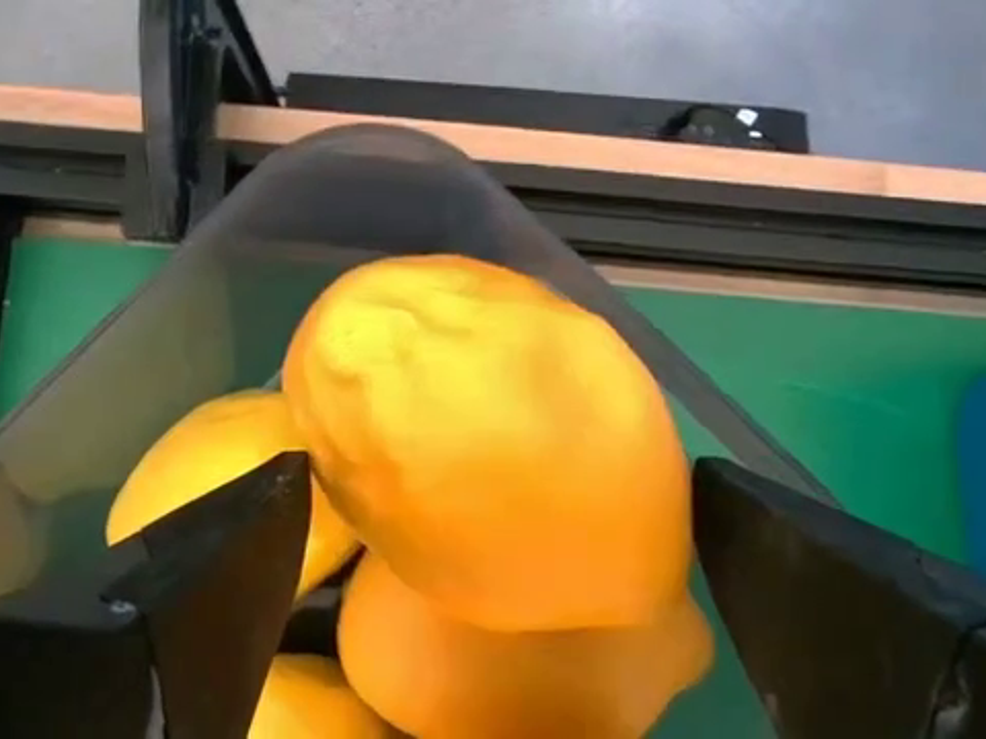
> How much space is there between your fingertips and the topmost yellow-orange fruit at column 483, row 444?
About 0.018 m
